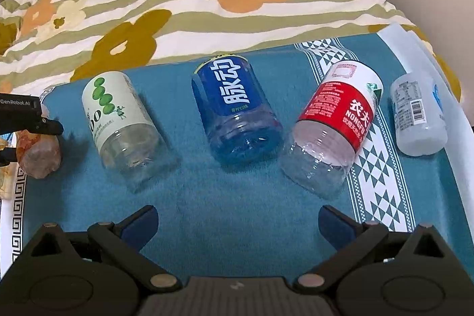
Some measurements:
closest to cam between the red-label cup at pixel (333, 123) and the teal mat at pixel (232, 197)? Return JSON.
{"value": "red-label cup"}
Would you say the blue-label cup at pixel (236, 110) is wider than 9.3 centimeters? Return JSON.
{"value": false}
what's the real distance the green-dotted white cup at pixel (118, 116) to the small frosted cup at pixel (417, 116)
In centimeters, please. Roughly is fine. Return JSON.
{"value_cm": 28}
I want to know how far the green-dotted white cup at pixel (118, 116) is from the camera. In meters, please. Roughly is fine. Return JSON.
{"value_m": 0.20}
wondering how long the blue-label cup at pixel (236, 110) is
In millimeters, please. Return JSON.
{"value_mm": 108}
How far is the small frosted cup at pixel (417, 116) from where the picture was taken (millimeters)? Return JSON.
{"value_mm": 193}
